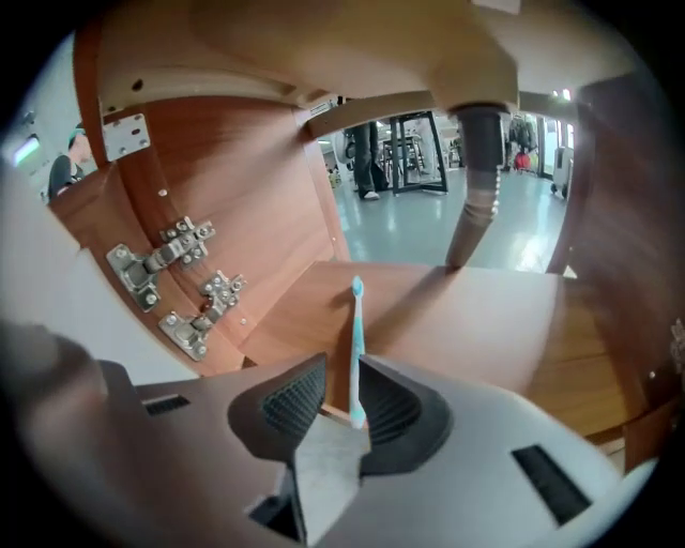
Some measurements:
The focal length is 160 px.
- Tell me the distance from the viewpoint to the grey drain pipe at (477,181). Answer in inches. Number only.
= 4.1
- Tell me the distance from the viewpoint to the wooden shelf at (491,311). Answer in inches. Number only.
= 5.8
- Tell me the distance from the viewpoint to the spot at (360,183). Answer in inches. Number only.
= 53.7
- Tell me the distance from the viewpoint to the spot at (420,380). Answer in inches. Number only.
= 2.7
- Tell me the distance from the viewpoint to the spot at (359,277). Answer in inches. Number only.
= 9.5
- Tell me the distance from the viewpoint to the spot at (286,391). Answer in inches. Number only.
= 2.4
